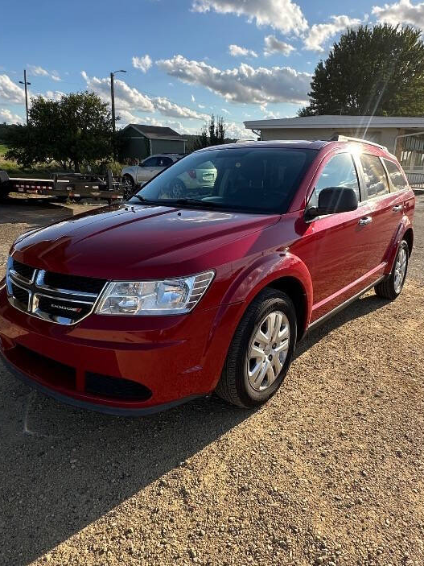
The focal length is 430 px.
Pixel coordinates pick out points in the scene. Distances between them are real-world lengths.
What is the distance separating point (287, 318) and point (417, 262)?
5.69 meters

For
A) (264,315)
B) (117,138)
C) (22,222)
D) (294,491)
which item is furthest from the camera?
(117,138)

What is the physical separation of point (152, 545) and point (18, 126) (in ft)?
95.0

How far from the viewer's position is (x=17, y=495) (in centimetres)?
224

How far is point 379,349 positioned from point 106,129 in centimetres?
2805

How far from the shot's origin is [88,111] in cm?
2756

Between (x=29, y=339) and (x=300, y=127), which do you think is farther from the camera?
(x=300, y=127)

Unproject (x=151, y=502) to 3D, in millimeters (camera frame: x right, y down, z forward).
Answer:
(-304, 1116, 2205)

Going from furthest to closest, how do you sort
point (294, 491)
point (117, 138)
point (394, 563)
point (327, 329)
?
point (117, 138) → point (327, 329) → point (294, 491) → point (394, 563)

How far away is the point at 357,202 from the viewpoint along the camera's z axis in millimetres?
3182

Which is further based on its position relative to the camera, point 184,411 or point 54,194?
point 54,194

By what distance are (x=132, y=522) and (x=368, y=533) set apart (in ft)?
3.70

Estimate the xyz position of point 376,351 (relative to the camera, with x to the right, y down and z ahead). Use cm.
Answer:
(150, 62, 385)

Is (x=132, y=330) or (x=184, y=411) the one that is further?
(x=184, y=411)

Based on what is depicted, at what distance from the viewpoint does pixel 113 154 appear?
2953 centimetres

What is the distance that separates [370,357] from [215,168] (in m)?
2.20

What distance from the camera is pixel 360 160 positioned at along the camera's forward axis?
13.8 feet

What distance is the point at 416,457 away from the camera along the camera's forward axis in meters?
2.51

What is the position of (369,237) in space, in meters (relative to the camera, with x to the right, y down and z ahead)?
(1.55, -0.44, 4.14)

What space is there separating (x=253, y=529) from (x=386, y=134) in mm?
25901

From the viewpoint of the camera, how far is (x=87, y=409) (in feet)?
7.61

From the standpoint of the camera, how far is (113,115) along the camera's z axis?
93.6 ft

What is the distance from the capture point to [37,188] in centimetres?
1242
